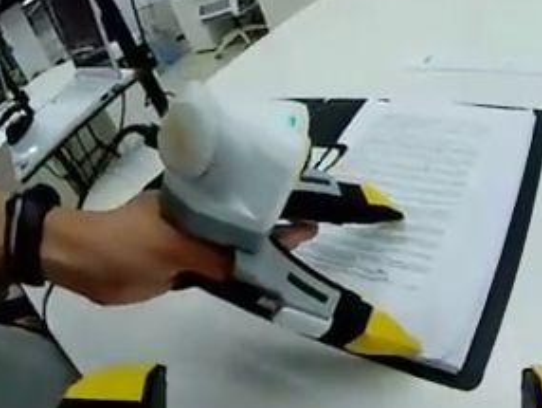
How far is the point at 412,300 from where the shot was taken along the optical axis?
10.56 inches

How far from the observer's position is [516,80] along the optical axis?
422 mm

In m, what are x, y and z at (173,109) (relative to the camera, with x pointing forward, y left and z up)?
(0.179, 0.046, 0.043)

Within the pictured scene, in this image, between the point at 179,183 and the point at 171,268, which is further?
the point at 171,268

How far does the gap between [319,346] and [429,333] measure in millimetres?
83

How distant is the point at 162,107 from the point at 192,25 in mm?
3058

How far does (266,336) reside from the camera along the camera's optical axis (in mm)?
312

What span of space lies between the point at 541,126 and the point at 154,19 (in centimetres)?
433.8

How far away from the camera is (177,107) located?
177 millimetres

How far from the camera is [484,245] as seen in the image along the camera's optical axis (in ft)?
0.90

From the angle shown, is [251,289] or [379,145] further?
[379,145]

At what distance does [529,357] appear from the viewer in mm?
206

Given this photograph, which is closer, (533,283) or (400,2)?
(533,283)

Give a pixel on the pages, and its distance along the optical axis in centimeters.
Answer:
(444, 202), 32.3 centimeters

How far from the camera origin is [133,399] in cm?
12.1

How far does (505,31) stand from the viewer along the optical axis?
0.53 m

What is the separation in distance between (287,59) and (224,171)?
0.62m

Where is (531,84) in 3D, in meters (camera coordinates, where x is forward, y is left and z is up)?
(0.404, -0.317, 0.151)
